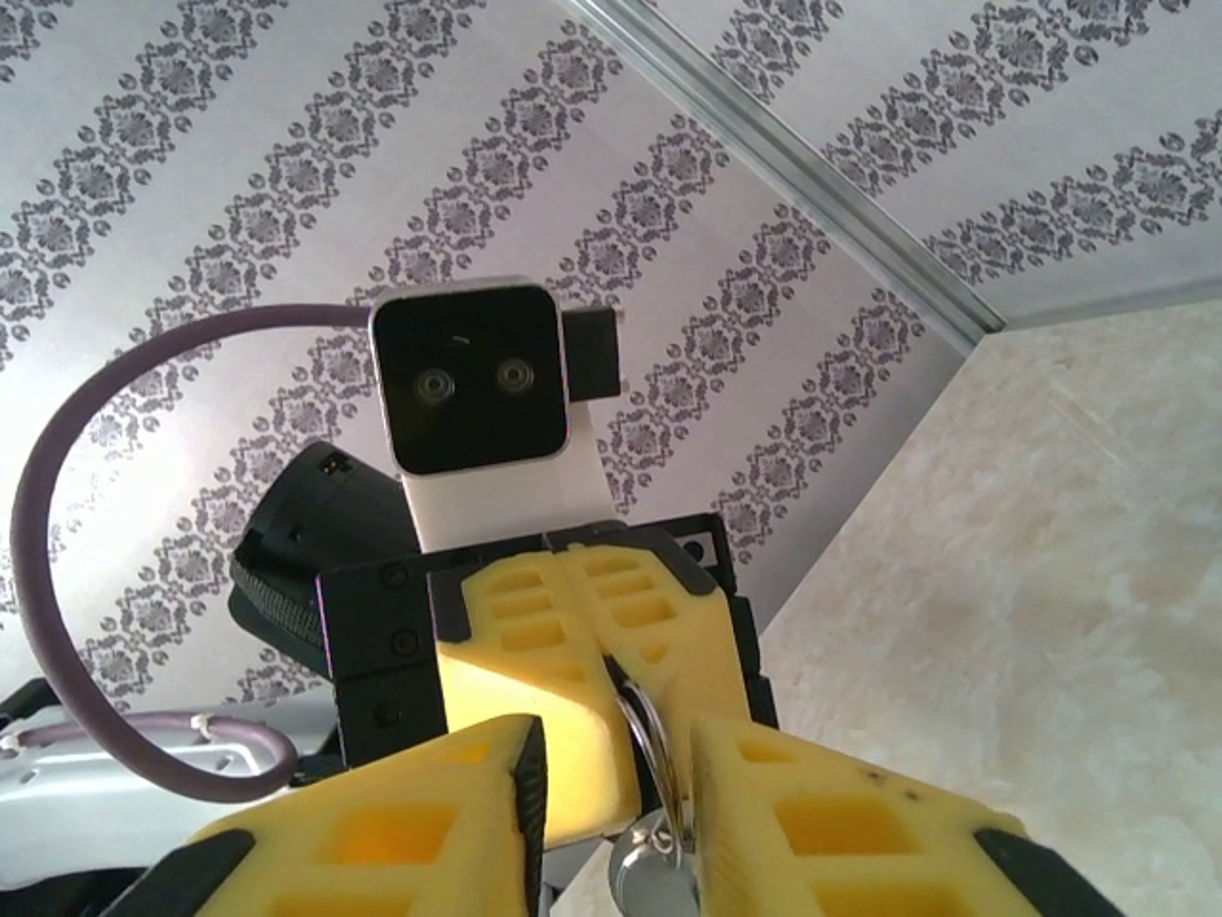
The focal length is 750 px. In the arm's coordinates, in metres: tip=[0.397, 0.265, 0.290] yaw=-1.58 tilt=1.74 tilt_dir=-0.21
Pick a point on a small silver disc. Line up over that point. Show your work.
Small silver disc: pixel (659, 885)
Going straight down, the gripper lands at: (664, 785)
Error right in the picture ≈ -0.014 m
Error up in the picture ≈ 0.004 m
Picture right, in the arm's axes = (cos(yaw), sin(yaw)) = (cos(-1.58), sin(-1.58)) = (-0.009, -1.000)
Picture up, in the arm's axes = (-sin(yaw), cos(yaw)) = (1.000, -0.009)
Move = error right * picture right + error up * picture up = -0.014 * (-0.009, -1.000) + 0.004 * (1.000, -0.009) = (0.004, 0.014) m
New position = tip + move = (0.397, 0.265) + (0.004, 0.014) = (0.401, 0.279) m
Distance to move = sqrt(0.004^2 + 0.014^2) = 0.015 m
Lined up before moving (within 0.02 m)? 0.015 < 0.02, so yes
